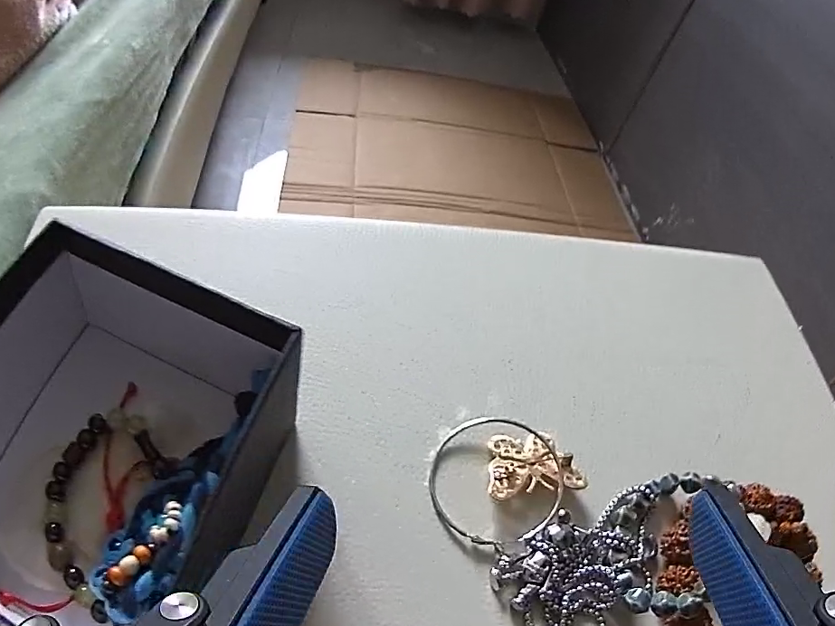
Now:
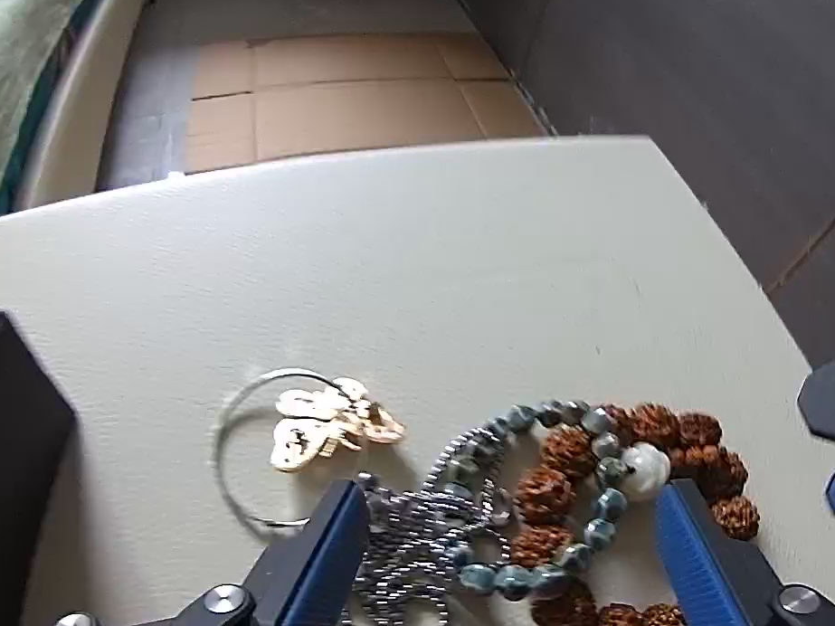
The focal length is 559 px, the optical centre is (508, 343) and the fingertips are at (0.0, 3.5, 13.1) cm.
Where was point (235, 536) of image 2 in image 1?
[442, 547]
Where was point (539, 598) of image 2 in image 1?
[681, 617]
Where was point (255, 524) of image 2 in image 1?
[463, 539]
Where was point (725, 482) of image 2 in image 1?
[804, 550]
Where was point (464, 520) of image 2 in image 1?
[627, 554]
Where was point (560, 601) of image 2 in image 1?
[694, 620]
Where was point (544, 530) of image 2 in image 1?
[685, 568]
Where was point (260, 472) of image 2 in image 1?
[468, 497]
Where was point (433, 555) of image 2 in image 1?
[606, 578]
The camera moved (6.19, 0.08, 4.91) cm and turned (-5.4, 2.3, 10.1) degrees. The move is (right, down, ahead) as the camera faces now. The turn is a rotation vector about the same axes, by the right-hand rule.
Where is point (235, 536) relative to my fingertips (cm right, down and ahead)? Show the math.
Match in image 1: (442, 547)
Lens distortion: too large to triangulate
Depth by eye ≈ 14.4 cm
Right of the camera ≈ -8.1 cm
Down from the camera ≈ 5.7 cm
From the fingertips = (right, down, depth) - fingertips = (-8.1, 5.7, 14.4) - (0.0, 3.5, 13.1) = (-8.1, 2.2, 1.3) cm
Between the fingers? no
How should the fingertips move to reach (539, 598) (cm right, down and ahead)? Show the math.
Match in image 1: (681, 617)
Lens distortion: too large to triangulate
Depth by eye ≈ 14.0 cm
Right of the camera ≈ 0.8 cm
Down from the camera ≈ 6.9 cm
From the fingertips = (right, down, depth) - fingertips = (0.8, 6.9, 14.0) - (0.0, 3.5, 13.1) = (0.8, 3.4, 0.9) cm
Between the fingers? no
